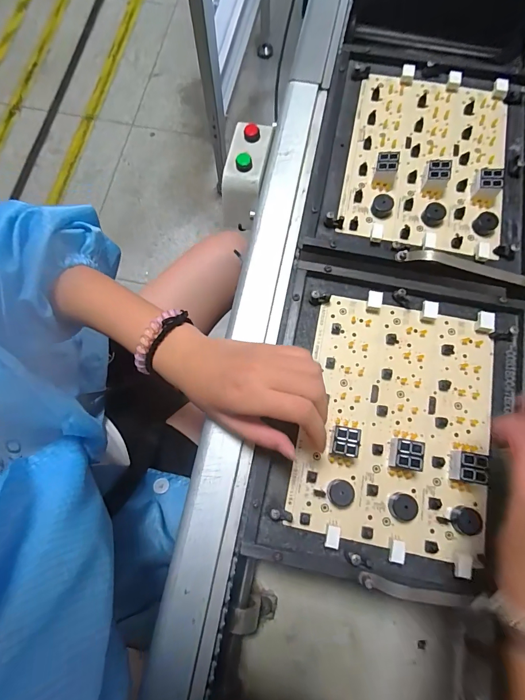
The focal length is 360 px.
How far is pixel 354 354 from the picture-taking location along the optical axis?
1.130 feet

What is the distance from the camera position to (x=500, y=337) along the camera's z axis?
346mm

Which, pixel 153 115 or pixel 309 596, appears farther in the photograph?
pixel 153 115

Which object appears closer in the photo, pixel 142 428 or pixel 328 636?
pixel 328 636

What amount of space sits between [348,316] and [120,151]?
51.17 inches

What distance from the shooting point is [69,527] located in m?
0.254

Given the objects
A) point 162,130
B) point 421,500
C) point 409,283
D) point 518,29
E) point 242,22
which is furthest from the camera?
point 162,130

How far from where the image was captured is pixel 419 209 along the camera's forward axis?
38.5 cm

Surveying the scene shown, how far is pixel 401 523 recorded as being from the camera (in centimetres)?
30.5

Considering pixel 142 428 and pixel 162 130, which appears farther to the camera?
pixel 162 130

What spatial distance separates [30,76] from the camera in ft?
4.624

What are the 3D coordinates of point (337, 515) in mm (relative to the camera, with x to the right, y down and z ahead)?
(64, 142, 308)

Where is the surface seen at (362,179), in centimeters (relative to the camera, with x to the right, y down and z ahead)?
(10.9, -18.6, 39.2)

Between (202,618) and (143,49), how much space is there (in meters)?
1.792

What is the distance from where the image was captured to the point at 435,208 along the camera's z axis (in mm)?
370

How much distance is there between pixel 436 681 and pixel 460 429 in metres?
0.264

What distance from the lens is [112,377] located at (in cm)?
53.3

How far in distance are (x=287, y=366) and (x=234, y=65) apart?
3.864 ft

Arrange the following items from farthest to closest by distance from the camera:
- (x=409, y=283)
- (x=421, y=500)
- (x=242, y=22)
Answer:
(x=242, y=22) → (x=409, y=283) → (x=421, y=500)

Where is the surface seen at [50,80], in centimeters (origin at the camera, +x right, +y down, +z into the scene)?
(-83.1, -105.8, 140.6)

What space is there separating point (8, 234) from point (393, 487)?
16.17 inches

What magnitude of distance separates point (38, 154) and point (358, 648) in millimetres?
1753

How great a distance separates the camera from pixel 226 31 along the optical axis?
0.882 metres
